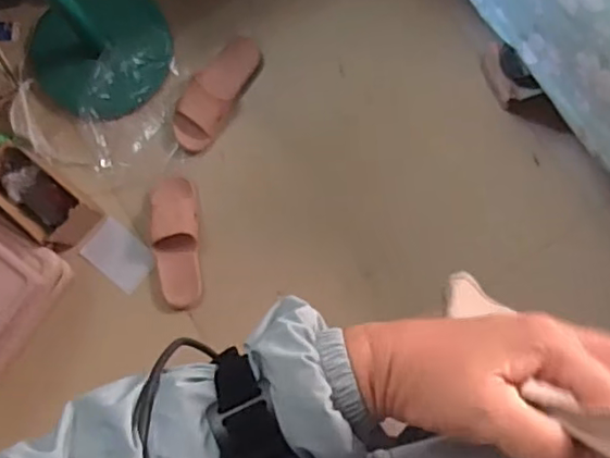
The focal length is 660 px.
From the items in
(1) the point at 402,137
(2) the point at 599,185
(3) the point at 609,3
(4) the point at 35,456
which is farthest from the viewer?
(1) the point at 402,137

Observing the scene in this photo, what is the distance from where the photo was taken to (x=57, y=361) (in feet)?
4.69

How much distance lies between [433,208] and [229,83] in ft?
1.61

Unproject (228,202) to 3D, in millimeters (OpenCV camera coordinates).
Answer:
(-154, -53, 1320)

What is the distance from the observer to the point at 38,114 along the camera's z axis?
1.34 meters

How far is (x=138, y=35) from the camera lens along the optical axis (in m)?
1.32

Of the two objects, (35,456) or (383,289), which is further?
(383,289)

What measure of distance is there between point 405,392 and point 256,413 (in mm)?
72

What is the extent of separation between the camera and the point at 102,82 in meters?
1.28

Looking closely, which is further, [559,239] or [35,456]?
[559,239]

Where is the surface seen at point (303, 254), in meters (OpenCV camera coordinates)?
(-0.003, 0.050, 1.341)

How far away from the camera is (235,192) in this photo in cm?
132.1

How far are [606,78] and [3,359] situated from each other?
1108 mm

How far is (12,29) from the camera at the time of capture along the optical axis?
1363 mm

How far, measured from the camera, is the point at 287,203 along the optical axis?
1.35 m

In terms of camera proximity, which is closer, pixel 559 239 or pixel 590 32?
pixel 590 32

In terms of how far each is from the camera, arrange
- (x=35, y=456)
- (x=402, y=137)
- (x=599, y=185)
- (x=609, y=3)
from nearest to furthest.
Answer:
(x=35, y=456) < (x=609, y=3) < (x=599, y=185) < (x=402, y=137)

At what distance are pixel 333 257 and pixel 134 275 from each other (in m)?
0.42

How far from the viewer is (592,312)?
1284 mm

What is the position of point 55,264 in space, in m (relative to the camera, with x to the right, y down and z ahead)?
(-0.458, 0.066, 1.200)

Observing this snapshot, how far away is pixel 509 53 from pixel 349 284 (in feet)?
1.75

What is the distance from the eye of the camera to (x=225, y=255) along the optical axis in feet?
4.32

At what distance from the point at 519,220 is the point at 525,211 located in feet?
0.07
